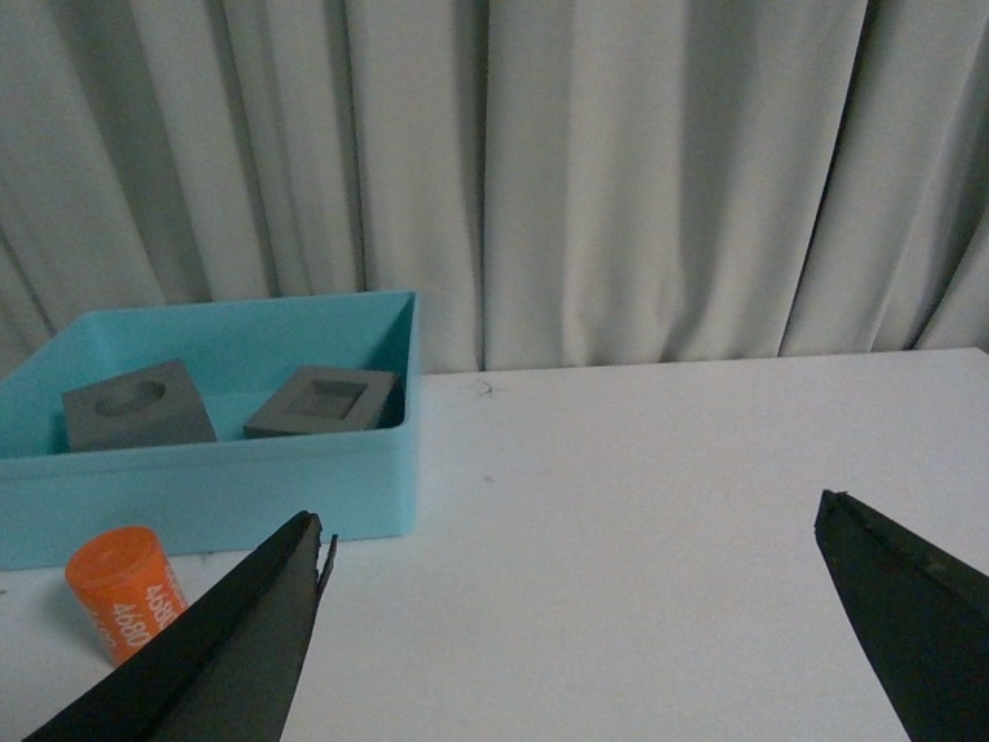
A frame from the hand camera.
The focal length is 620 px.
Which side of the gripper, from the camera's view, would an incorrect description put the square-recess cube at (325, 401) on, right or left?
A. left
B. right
B. right
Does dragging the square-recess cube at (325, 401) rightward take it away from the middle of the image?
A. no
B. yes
A. no
